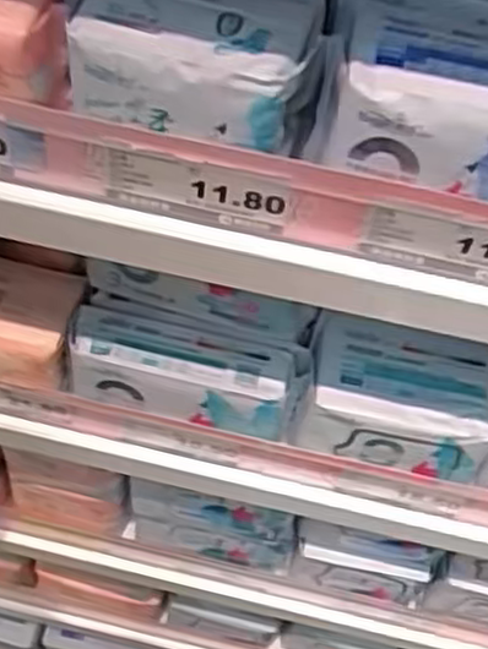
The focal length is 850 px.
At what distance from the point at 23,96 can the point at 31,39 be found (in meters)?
0.027

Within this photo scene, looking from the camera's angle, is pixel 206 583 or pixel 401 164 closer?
pixel 401 164

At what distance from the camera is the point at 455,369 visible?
576mm

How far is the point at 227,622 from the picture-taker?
3.095 ft

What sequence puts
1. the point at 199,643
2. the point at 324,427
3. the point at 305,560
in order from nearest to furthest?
the point at 324,427, the point at 305,560, the point at 199,643

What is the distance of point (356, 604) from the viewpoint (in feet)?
2.611

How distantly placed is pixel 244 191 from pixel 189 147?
0.034 m

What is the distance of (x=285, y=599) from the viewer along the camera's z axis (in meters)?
0.811

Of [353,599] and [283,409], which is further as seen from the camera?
[353,599]

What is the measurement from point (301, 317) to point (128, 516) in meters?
0.306

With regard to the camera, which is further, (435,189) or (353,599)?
(353,599)

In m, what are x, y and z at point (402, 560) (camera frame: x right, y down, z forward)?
(0.140, 0.208, 0.738)

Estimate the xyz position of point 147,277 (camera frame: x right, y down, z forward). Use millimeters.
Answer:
(-65, -31, 574)

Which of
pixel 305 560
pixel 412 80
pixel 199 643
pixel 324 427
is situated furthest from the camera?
pixel 199 643

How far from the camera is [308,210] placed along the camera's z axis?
1.352 feet

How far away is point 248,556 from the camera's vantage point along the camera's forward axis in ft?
2.547

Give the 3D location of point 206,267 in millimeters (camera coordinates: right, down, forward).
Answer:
(-19, -28, 439)

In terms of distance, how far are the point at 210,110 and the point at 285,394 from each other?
23.5cm

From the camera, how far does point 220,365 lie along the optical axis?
57.2cm

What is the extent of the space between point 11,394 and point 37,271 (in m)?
0.094

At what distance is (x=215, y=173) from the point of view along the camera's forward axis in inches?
15.90

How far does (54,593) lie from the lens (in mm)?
975

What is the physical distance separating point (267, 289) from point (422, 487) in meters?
0.242
